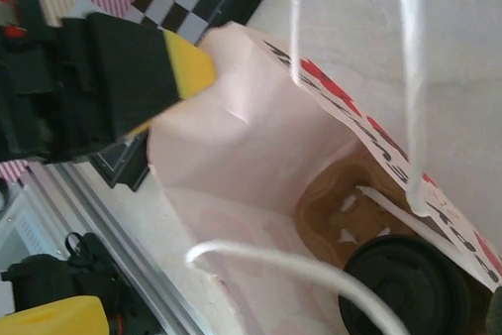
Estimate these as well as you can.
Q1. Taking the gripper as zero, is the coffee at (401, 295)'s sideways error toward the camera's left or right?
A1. Right

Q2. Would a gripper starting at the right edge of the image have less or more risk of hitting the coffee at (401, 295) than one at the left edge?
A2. More

